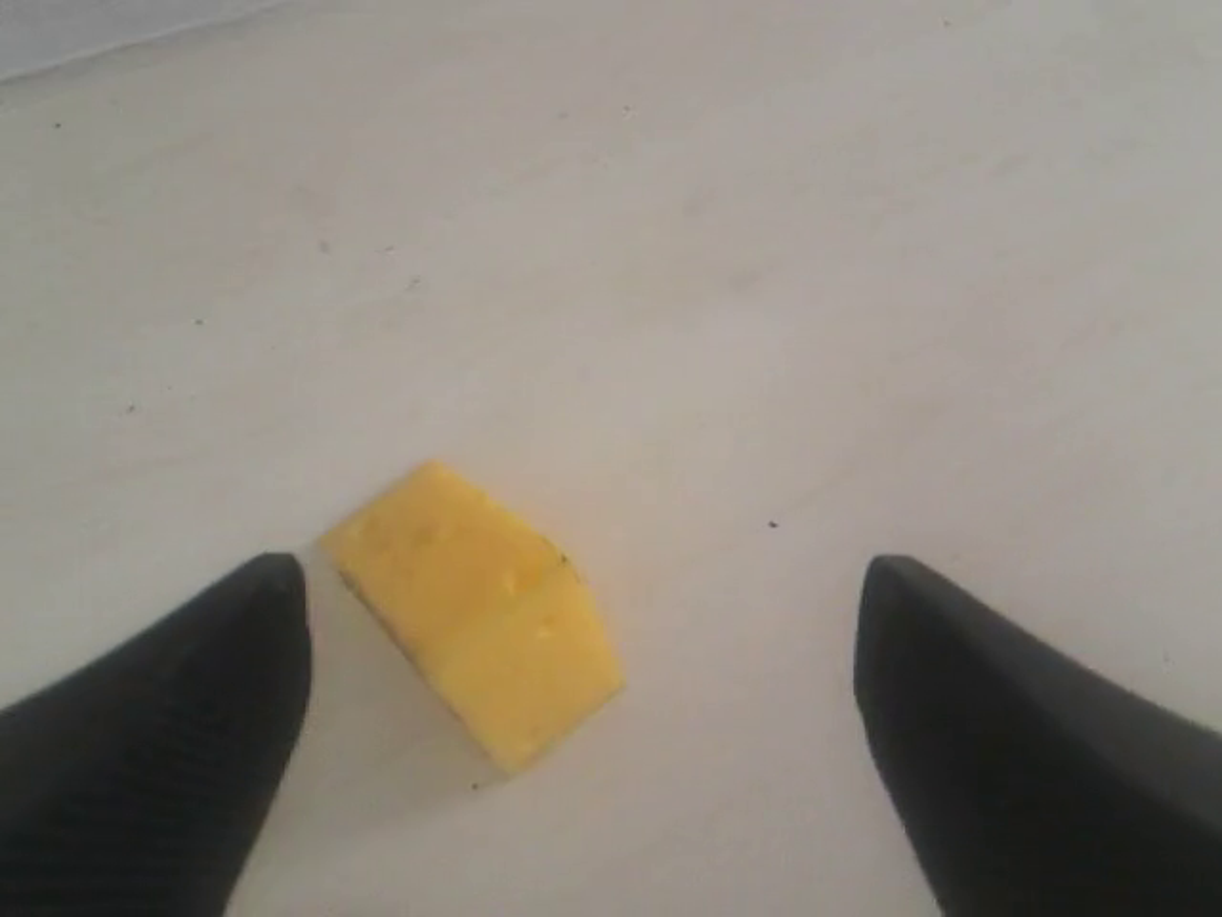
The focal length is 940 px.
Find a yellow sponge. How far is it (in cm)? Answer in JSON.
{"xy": [482, 600], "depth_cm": 18.0}
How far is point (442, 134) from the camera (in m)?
0.28
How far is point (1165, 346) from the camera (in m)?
0.24
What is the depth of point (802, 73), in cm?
28.8
